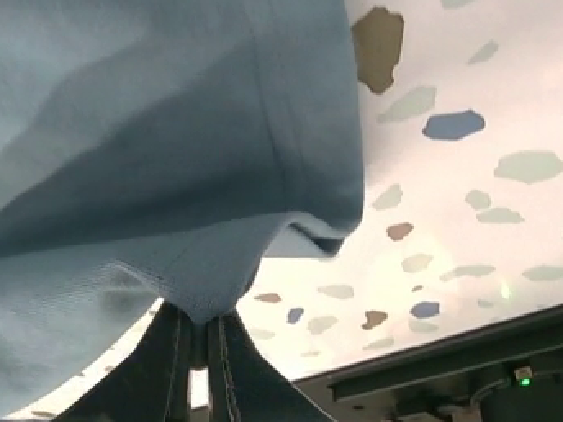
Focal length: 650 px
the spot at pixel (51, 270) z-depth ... 20 cm
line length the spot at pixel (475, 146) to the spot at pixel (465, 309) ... 11 cm
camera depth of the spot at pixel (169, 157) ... 18 cm
